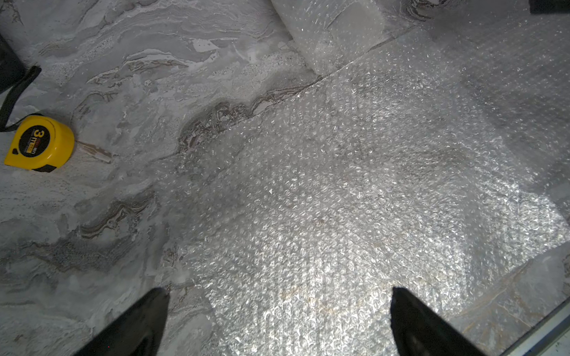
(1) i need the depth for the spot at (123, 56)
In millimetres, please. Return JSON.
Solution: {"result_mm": 306}
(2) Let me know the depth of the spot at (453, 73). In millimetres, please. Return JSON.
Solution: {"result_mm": 329}
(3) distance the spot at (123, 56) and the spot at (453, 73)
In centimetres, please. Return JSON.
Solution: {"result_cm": 45.8}
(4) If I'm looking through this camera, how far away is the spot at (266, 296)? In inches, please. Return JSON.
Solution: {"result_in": 10.1}
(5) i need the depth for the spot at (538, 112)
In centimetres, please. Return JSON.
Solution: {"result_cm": 32.3}
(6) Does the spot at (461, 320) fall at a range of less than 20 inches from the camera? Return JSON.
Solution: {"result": true}
